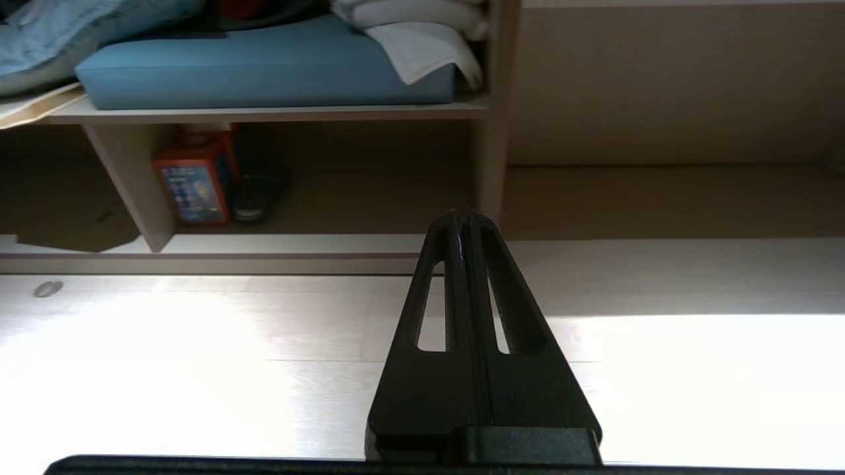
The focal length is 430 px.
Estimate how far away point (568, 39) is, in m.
1.21
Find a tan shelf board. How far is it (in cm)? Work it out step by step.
Position in the image: (467, 107)
Edges: (55, 111), (488, 107)
Size in pixels = √((488 - 55)² + (111 - 107)²) = 433 px
Actual size ≈ 84.3 cm
Depth = focal length · actual size / size in pixels = 430 · 84.3 / 433 = 83.7 cm
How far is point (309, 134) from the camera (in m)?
1.38
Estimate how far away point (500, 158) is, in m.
0.86
